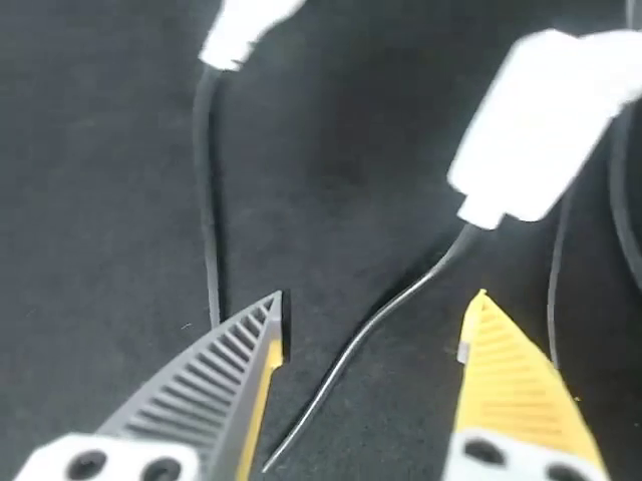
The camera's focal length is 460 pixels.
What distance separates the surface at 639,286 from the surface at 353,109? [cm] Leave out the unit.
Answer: 11.5
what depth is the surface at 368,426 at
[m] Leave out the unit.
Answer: 0.182
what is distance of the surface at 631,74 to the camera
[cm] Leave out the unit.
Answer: 13.3
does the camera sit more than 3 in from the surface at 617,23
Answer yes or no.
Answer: Yes
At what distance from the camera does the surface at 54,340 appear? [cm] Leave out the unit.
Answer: 17.9
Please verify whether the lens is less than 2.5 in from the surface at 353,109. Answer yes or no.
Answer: No
